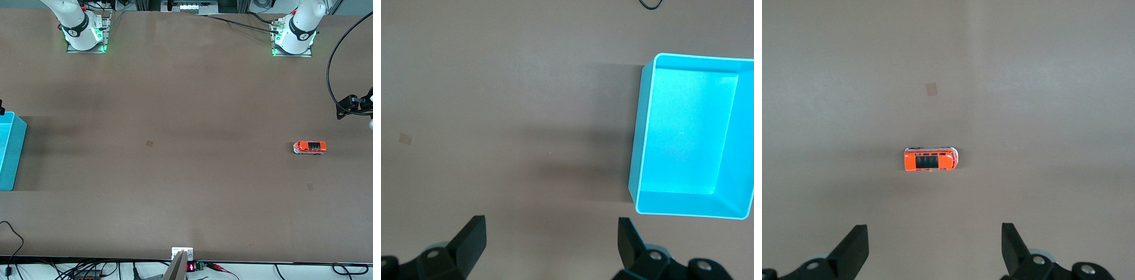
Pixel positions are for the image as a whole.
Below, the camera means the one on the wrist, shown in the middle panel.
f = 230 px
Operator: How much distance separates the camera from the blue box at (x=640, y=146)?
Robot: 18.6 inches.
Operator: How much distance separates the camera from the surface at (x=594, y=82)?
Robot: 20.4 inches.
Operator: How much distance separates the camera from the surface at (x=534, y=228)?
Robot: 23.1 inches.
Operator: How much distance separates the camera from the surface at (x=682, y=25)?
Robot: 19.5 inches.
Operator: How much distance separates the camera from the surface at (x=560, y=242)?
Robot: 23.4 inches.
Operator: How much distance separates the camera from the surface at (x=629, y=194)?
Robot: 22.4 inches.
